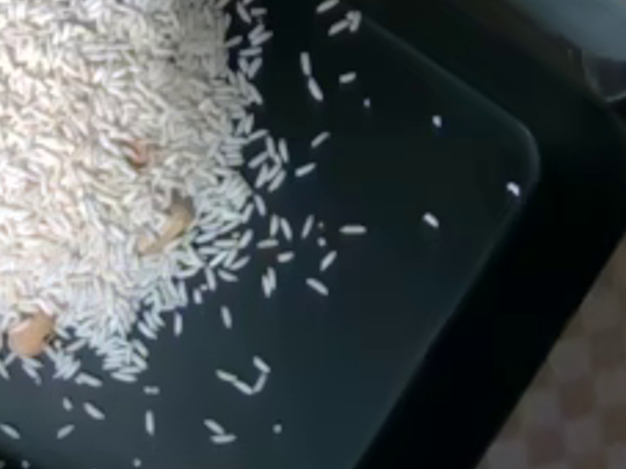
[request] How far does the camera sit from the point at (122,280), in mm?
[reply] 251 mm
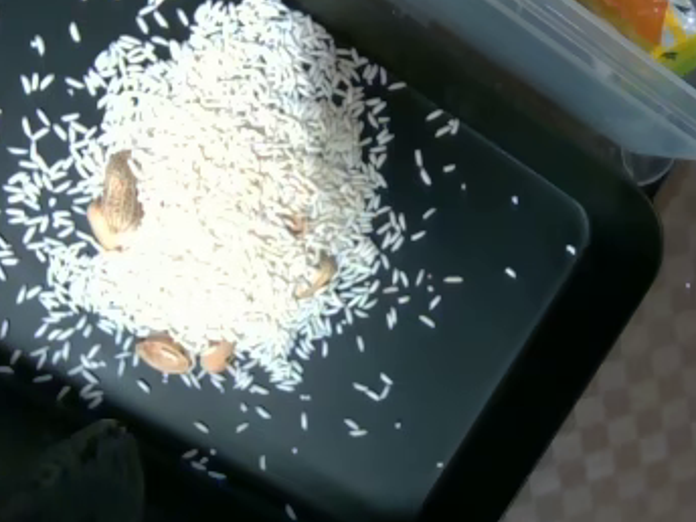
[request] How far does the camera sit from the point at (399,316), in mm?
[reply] 258 mm
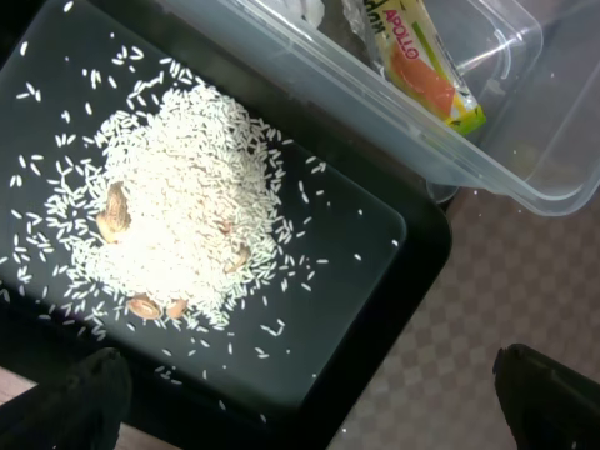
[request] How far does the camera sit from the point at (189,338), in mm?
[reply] 251 mm
